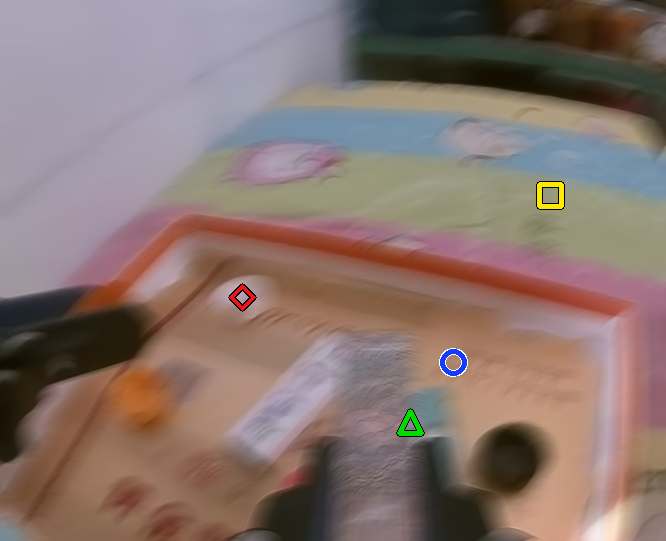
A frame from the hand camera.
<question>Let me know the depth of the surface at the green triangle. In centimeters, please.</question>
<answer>11.2</answer>
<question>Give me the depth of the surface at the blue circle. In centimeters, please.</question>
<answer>24.1</answer>
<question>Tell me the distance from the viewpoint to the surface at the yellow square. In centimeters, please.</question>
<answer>37.2</answer>
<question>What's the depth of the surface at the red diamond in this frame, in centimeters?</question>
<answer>28.4</answer>
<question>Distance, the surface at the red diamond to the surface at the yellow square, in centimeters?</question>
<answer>26.9</answer>
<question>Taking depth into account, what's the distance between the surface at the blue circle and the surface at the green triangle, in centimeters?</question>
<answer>13.8</answer>
